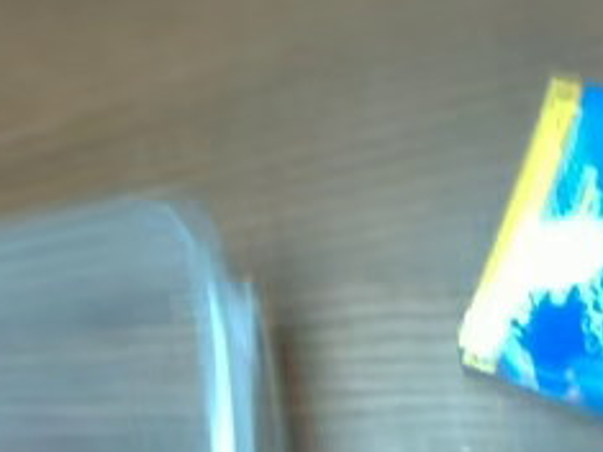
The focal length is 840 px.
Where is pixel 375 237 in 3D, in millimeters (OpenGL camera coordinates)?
(31, -5, -356)

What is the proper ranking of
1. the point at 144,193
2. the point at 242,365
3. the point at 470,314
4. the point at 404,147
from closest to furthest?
1. the point at 242,365
2. the point at 470,314
3. the point at 404,147
4. the point at 144,193

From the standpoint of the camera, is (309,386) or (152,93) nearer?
(309,386)

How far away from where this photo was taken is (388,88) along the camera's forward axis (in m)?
0.375

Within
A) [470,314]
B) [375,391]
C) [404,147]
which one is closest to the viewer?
[470,314]

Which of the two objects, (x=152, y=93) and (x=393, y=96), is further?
(x=152, y=93)

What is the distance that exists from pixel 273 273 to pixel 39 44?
18.0 centimetres

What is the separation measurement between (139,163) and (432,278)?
14.9 cm

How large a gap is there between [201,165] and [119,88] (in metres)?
0.063

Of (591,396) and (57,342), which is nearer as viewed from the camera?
(591,396)

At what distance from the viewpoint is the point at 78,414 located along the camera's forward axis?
363 millimetres

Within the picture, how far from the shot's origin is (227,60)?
0.398 meters

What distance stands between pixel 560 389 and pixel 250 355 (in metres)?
0.114

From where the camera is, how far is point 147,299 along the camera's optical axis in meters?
0.368

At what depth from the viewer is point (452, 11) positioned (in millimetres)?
378

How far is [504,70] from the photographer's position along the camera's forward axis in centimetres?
36.4

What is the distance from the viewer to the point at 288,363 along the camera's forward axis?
1.142 feet

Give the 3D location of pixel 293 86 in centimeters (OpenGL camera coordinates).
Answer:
(-0.4, 6.4, -38.6)

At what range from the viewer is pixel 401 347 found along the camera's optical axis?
13.35 inches

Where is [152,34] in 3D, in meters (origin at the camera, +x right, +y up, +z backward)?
(-0.074, 0.094, -0.413)

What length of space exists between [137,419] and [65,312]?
6.1 cm

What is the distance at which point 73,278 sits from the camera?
341 millimetres
